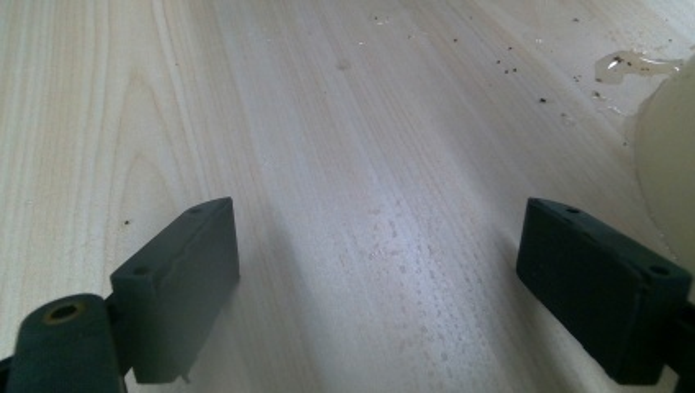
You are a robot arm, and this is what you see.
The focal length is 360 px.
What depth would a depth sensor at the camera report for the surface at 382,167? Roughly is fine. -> 12 cm
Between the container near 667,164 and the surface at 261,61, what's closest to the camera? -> the container near 667,164
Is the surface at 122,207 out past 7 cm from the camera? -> yes
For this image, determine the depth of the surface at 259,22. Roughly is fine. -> 16 cm
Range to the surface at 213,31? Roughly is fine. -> 15 cm
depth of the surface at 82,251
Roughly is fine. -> 11 cm
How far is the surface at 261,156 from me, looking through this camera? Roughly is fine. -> 12 cm
